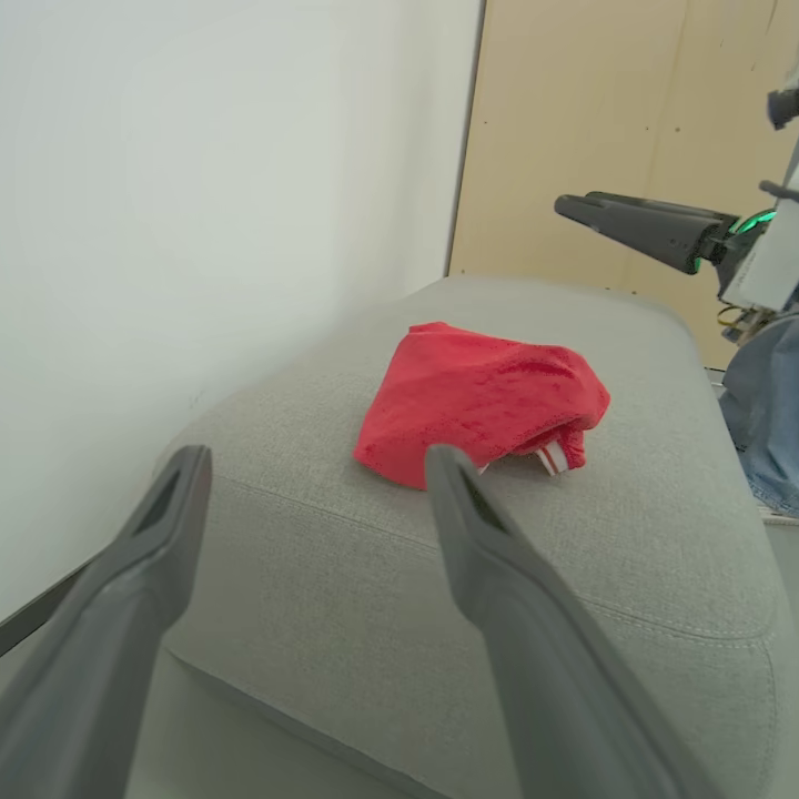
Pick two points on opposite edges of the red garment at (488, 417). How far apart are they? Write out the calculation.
Real span ~ 17.0 cm
Edge pixels: (377, 394), (583, 437)
Apparent span = sqrt((583 - 377)**2 + (437 - 394)**2) = 210 px
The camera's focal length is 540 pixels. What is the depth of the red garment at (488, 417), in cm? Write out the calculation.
Distance from the camera = focal length * real span / apparent span = 540 * 17.0 / 210 = 43.7 cm
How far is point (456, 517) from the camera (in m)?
0.093
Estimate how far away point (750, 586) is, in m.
0.374
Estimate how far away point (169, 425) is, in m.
0.901
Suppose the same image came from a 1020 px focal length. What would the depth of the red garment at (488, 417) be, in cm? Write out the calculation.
Distance from the camera = focal length * real span / apparent span = 1020 * 17.0 / 210 = 82.6 cm
